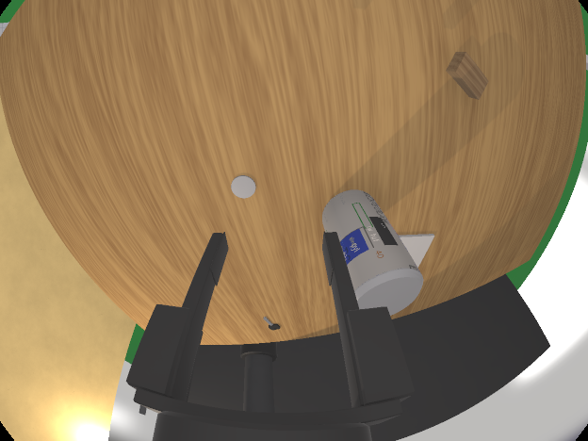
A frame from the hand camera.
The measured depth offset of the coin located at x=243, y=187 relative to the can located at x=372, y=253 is 6.5 centimetres.
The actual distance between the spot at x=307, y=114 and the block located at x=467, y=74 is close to 17.8 centimetres.
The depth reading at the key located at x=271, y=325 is 39.1 centimetres.
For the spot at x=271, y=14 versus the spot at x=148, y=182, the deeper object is the spot at x=148, y=182.
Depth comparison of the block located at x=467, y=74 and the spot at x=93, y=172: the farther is the spot at x=93, y=172.
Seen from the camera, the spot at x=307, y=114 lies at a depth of 18.6 centimetres.
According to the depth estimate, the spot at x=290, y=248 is 27.9 centimetres from the camera.
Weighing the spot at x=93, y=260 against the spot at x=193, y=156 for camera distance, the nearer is the spot at x=193, y=156.
